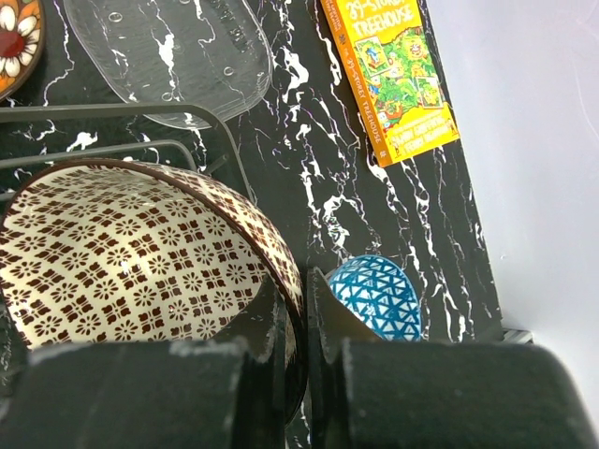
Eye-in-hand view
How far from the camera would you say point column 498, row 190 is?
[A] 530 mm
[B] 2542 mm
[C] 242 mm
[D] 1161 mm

A

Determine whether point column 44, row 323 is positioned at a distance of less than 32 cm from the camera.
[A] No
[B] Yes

B

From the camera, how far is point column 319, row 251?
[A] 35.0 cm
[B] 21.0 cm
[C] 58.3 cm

A

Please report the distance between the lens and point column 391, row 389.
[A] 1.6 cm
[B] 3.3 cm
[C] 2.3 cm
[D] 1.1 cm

B

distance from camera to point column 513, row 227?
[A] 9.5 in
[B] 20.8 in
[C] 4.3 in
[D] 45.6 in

B

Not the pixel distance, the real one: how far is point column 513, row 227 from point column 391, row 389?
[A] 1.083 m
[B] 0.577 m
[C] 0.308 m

B

